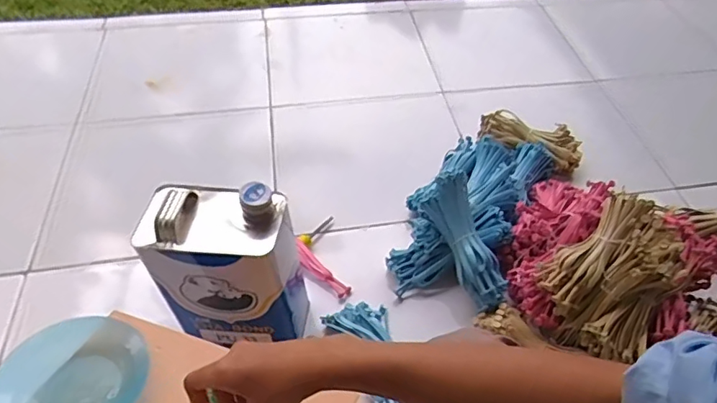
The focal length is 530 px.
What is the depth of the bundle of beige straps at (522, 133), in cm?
110.0
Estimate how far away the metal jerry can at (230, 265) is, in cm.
71.8
